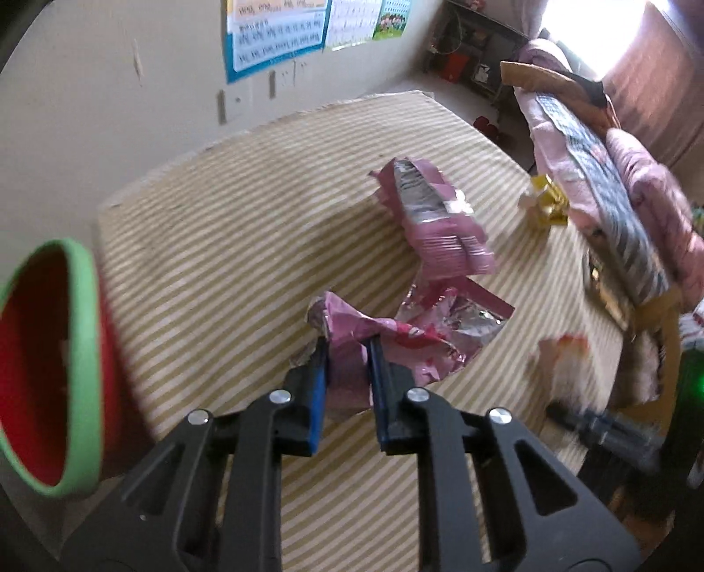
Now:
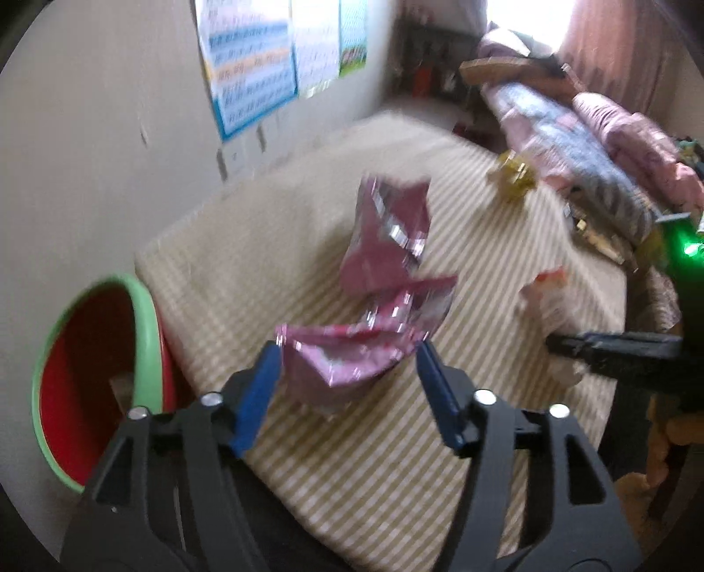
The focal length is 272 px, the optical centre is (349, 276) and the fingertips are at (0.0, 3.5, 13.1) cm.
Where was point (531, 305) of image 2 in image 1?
[543, 360]
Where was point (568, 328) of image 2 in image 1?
[574, 401]
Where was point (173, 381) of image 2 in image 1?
[114, 377]
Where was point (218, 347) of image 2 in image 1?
[163, 348]
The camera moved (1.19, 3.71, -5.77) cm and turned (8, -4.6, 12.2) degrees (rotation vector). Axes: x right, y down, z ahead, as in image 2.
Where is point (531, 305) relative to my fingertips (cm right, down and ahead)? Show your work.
Match in image 1: (543, 360)
Lens distortion: too large to triangulate
Depth by eye ~ 21.0 cm
Right of the camera ~ 16.8 cm
Down from the camera ~ 2.7 cm
From the fingertips = (right, down, depth) - fingertips = (16.8, 2.7, 21.0) - (0.0, 3.5, 13.1) = (16.8, -0.8, 7.9) cm
Is that point where the fingertips would close? no
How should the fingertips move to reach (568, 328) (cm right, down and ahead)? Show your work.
Match in image 1: (574, 401)
Lens distortion: too large to triangulate
Depth by eye ~ 16.4 cm
Right of the camera ~ 17.7 cm
Down from the camera ~ 4.2 cm
From the fingertips = (right, down, depth) - fingertips = (17.7, 4.2, 16.4) - (0.0, 3.5, 13.1) = (17.7, 0.7, 3.3) cm
Is that point where the fingertips would close? no
